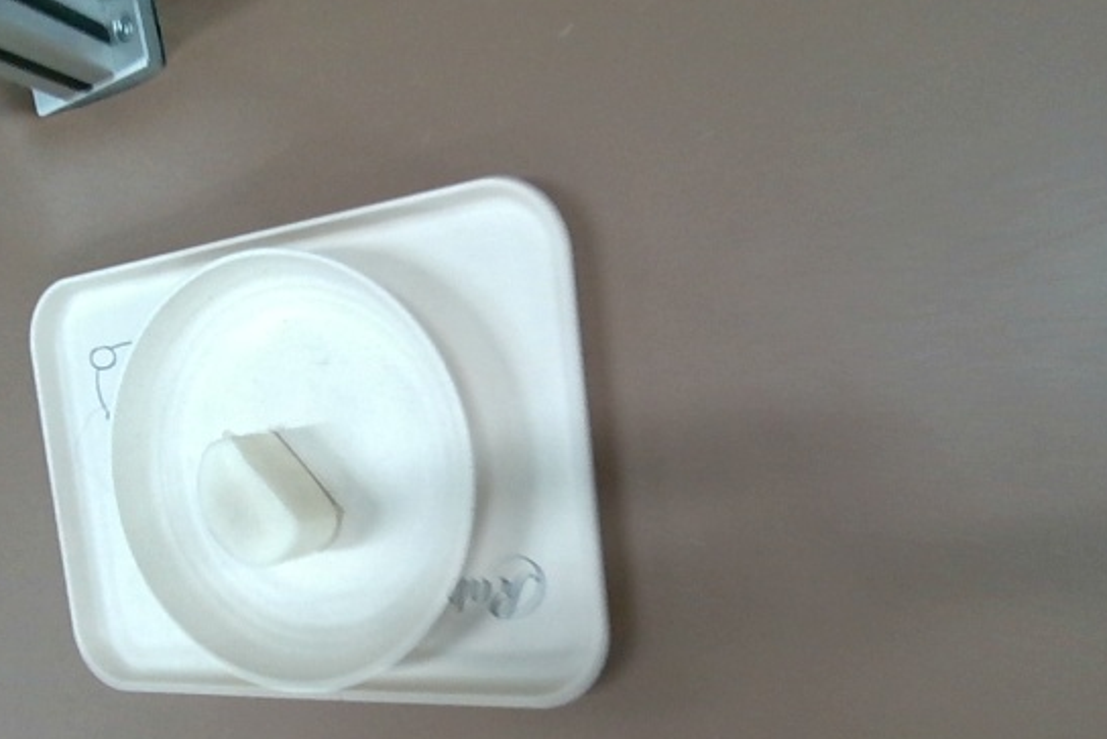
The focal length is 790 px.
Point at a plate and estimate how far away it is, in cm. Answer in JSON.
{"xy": [383, 359], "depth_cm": 35.1}
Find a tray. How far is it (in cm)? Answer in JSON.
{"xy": [540, 298], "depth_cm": 32.3}
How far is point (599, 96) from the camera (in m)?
0.310
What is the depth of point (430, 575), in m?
0.354
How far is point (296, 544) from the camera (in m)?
0.349
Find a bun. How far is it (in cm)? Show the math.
Position in the image: (271, 497)
Edge pixels: (214, 443), (303, 554)
Apparent span = √((303 − 214)² + (554 − 443)²) = 142 px
Physical span ≈ 6.2 cm
Distance = focal length × physical span / apparent span = 790 × 6.2 / 142 = 34.5 cm
